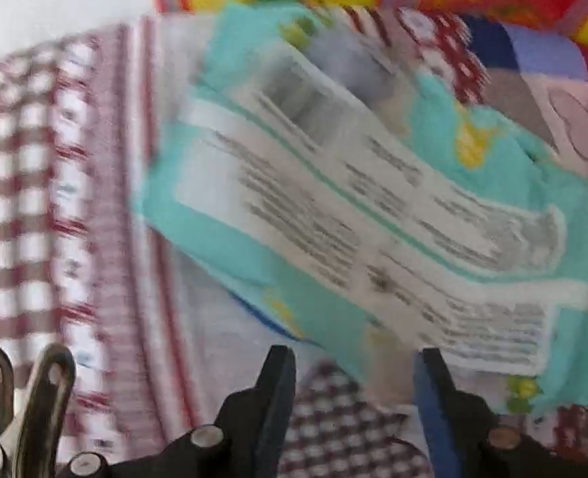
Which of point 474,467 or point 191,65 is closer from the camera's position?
point 474,467

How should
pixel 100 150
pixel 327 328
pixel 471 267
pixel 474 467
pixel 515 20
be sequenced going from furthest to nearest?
pixel 515 20
pixel 100 150
pixel 471 267
pixel 327 328
pixel 474 467

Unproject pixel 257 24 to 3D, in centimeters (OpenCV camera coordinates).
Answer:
(-1.9, -9.5, 16.5)

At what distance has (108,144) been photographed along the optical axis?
18.6 cm

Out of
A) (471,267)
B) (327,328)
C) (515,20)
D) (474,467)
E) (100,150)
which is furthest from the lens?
(515,20)

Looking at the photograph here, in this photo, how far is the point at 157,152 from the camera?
0.19 m

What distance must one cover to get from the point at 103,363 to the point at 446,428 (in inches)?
5.58

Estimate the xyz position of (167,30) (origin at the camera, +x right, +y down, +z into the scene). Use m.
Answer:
(-0.074, -0.116, 0.203)

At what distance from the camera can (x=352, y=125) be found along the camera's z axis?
168 millimetres

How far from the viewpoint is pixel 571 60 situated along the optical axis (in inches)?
9.39

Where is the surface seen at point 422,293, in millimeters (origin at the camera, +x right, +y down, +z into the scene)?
(51, 22, 158)

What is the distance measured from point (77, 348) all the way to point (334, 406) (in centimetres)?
11.6

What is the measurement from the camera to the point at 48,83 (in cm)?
18.9

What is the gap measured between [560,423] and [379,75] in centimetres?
19.6

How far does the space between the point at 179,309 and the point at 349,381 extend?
0.08m

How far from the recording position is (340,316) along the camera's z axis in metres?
0.15

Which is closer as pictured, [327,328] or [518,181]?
[327,328]

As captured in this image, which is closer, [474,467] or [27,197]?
[474,467]

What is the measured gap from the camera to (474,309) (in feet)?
0.52

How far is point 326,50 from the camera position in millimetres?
165

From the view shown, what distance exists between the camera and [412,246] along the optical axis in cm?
16.4

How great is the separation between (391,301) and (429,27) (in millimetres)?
173

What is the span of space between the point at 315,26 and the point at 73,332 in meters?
0.17
